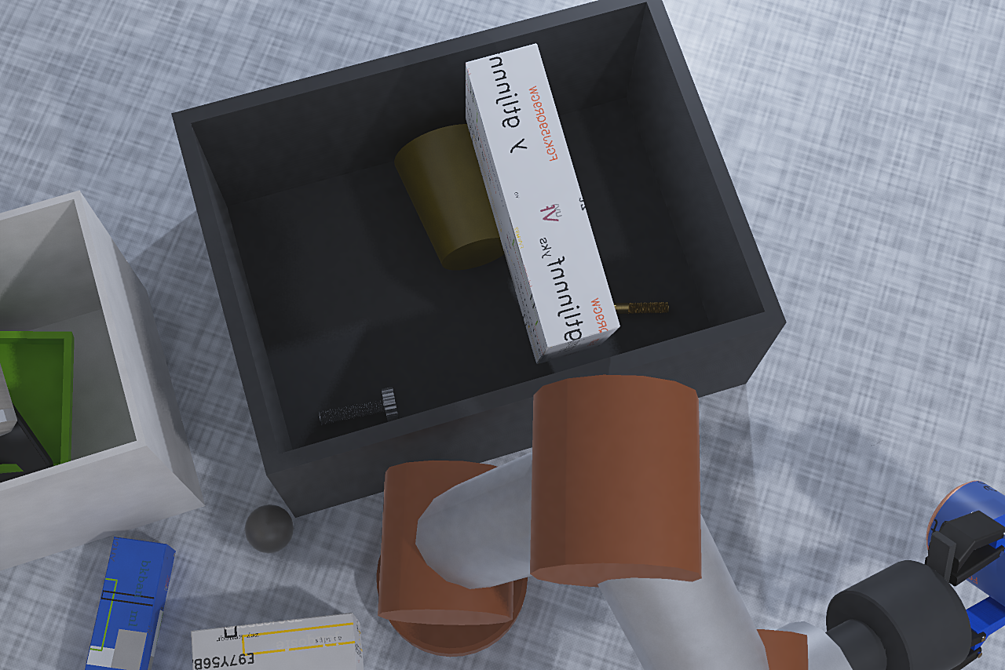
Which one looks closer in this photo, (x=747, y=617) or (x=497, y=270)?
(x=747, y=617)

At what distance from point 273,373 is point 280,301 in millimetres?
65

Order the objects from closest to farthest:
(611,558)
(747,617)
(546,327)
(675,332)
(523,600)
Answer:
(611,558) < (747,617) < (546,327) < (523,600) < (675,332)

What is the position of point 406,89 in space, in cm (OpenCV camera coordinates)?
(-7.8, -20.1, 116.3)

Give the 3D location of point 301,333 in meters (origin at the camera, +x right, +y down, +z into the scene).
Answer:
(-0.174, -0.002, 1.234)

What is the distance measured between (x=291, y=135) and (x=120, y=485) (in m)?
0.322

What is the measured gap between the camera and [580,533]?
73.7 centimetres

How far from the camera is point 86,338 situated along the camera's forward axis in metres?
1.229

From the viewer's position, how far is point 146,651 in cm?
112.4

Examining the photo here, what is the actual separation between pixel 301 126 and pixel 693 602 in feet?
1.855

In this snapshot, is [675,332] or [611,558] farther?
[675,332]

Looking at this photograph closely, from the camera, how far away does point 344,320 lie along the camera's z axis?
1238 mm

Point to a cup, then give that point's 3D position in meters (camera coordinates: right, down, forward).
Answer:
(451, 197), at (-0.043, -0.115, 1.189)

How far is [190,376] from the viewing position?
1223 mm

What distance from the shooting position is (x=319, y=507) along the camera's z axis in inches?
46.45

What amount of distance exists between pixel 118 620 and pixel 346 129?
0.439 meters

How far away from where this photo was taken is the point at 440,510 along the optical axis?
92.4cm

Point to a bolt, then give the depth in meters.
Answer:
(364, 409), 1.196 meters

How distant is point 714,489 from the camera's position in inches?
47.26
